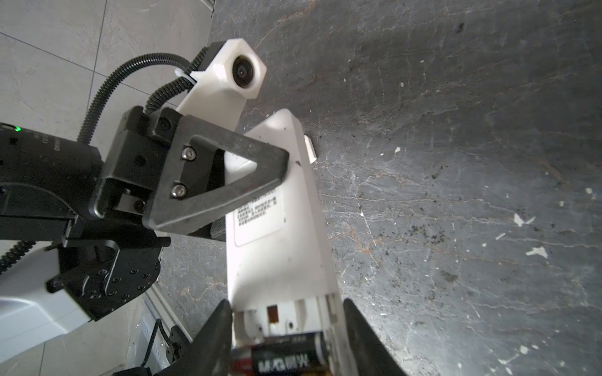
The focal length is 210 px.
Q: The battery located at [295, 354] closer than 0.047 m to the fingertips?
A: yes
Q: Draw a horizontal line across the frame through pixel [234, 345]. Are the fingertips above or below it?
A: above
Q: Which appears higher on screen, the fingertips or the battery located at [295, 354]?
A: the fingertips
